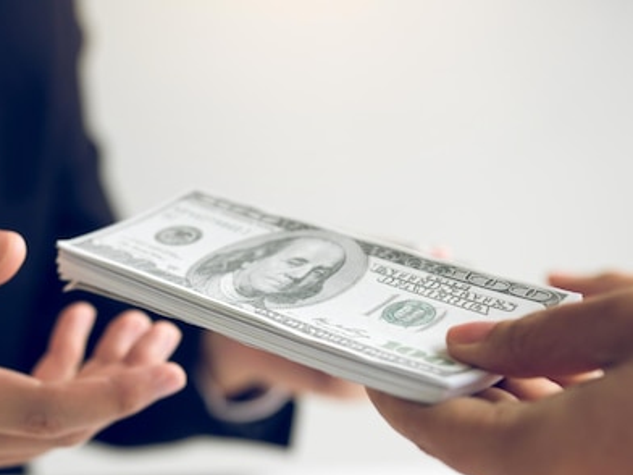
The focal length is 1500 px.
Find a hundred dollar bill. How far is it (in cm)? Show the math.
Pixel: (301, 290)
Edge pixels: (63, 241), (577, 299)
Span in pixels = √((577 − 63)² + (299 − 241)²) = 517 px
Real span ≈ 15.8 cm
Distance = focal length × real span / span in pixels = 1500 × 15.8 / 517 = 45.8 cm
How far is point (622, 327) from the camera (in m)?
0.367
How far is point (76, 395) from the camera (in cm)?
45.5
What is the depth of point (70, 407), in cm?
45.6
